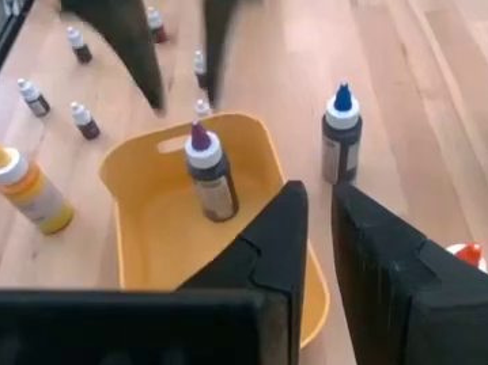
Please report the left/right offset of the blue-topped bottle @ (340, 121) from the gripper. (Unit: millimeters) 41 mm to the right, approximately.
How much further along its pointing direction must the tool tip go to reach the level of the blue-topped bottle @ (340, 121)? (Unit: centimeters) Approximately 25 cm.
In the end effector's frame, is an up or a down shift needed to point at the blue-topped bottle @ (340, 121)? In the gripper frame, pointing straight at the blue-topped bottle @ (340, 121) requires the gripper to move down.
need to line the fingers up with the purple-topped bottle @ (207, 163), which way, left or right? Left, I think.
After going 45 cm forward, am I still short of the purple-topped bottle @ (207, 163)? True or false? false
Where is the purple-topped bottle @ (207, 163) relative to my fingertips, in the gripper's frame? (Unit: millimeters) Move 65 mm to the left, 87 mm down and 219 mm forward.
